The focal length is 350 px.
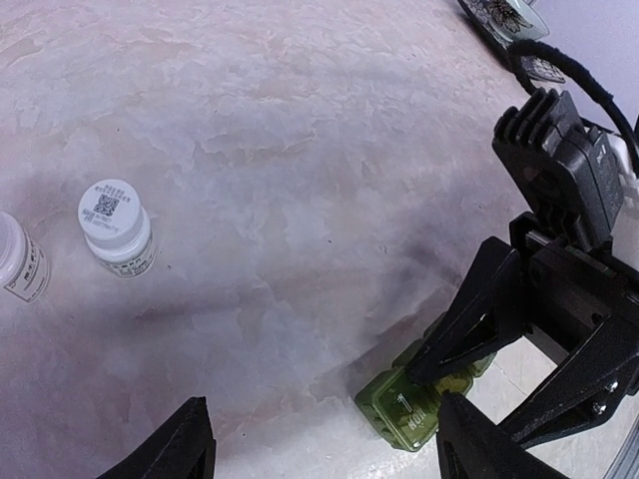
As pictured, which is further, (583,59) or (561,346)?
(583,59)

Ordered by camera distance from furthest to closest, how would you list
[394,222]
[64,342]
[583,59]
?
1. [583,59]
2. [394,222]
3. [64,342]

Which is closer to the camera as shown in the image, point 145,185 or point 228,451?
point 228,451

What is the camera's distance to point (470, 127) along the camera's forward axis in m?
0.311

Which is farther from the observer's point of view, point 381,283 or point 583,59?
point 583,59

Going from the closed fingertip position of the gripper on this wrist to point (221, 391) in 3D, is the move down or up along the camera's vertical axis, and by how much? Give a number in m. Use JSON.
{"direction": "down", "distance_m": 0.021}

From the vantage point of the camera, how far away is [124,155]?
0.176 meters

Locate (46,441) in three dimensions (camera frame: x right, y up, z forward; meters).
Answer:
(-0.126, -0.093, 0.109)

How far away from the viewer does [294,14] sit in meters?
0.281

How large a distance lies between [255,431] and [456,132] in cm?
28.6

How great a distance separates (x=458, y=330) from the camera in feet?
0.492

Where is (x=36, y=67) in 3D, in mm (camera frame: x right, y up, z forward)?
(-200, 122, 170)

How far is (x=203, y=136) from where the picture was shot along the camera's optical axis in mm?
199

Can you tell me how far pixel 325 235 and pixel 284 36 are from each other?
0.181 meters

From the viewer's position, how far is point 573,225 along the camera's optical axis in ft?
0.313

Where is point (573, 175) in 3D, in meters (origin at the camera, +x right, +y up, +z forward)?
(0.068, 0.017, 0.076)

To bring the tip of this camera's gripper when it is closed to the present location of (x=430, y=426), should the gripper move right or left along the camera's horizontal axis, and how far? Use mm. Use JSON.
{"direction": "right", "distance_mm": 55}

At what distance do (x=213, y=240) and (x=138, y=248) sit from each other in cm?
5.0

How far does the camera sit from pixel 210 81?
8.53 inches

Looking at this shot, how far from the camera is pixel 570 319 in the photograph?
0.430 feet

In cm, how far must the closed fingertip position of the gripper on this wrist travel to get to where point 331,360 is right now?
8.4

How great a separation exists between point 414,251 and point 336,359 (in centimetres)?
8.9

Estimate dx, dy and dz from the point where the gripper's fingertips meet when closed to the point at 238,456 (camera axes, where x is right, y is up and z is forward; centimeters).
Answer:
(-4.0, -5.1, 4.7)

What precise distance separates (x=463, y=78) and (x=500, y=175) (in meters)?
0.132

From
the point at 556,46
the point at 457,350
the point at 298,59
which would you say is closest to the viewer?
the point at 457,350

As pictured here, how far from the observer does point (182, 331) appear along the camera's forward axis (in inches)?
6.12

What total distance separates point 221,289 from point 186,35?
0.197 meters
